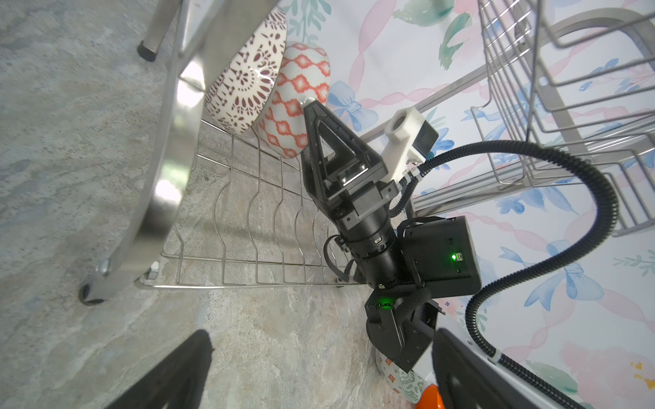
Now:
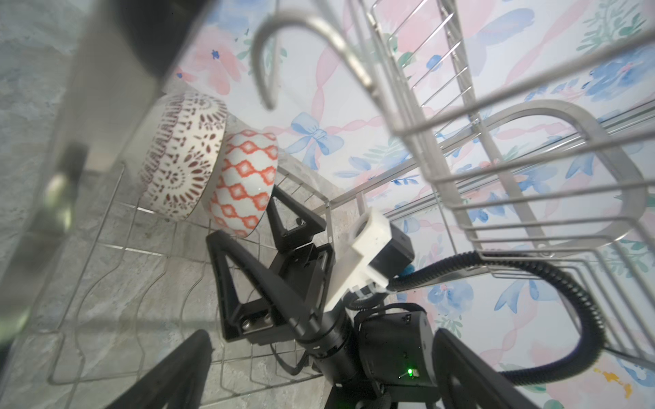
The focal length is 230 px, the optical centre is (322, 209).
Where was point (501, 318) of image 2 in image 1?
[532, 314]
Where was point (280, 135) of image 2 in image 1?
hidden
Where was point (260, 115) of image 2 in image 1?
hidden
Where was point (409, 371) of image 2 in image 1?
moved
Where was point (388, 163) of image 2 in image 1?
hidden
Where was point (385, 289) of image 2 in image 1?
moved
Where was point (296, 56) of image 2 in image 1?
[340, 15]
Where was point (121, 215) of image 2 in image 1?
hidden
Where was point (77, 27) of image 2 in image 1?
out of view
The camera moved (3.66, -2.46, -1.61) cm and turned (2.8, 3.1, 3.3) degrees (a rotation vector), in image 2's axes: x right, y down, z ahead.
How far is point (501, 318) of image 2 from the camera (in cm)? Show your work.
In image 1: (532, 314)
Lens distortion: small, but non-square pixels can throw off triangulation
Estimated depth: about 63.7 cm
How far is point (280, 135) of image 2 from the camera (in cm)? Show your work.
In image 1: hidden, so can't triangulate
Estimated depth: about 50.8 cm
